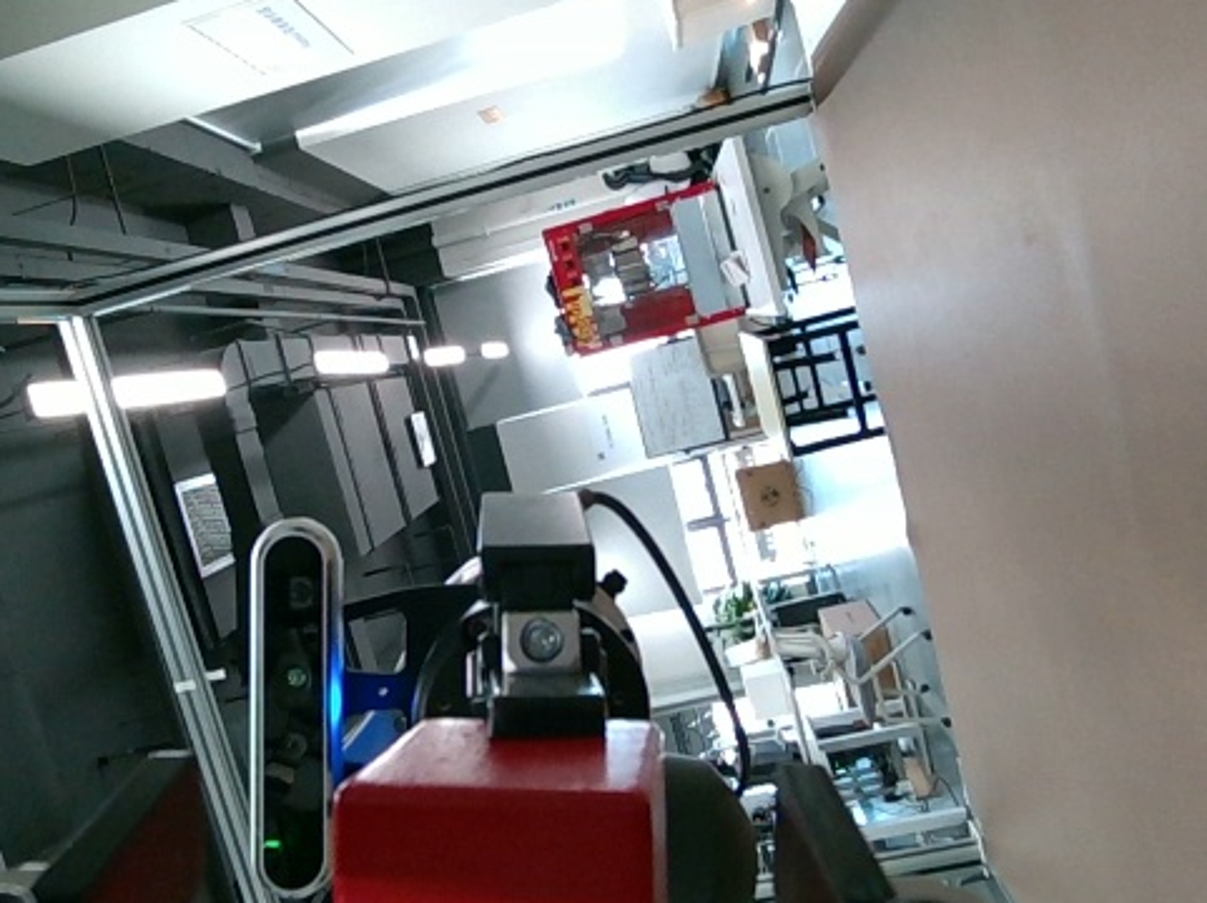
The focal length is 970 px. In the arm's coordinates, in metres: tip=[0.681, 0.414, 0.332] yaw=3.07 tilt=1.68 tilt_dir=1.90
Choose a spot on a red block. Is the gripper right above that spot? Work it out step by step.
Red block: at (498, 881)
Spot straight below the gripper: (546, 773)
Error right in the picture ~ 0.000 m
Error up in the picture ~ 0.019 m (measured parallel to the ground, though from here the point appears below the landing spot)
Picture right, in the arm's axes = (cos(yaw), sin(yaw)) = (cos(3.07), sin(3.07)) = (-0.997, 0.072)
Picture up, in the arm's axes = (-sin(yaw), cos(yaw)) = (-0.072, -0.997)
Move = error right * picture right + error up * picture up = 0.000 * (-0.997, 0.072) + 0.019 * (-0.072, -0.997) = (-0.001, -0.019) m
New position = tip + move = (0.681, 0.414) + (-0.001, -0.019) = (0.680, 0.395) m
Length of the move = sqrt((-0.001)**2 + (-0.019)**2) = 0.019 m
Lined up (within 0.02 m)? 0.019 < 0.02, so yes
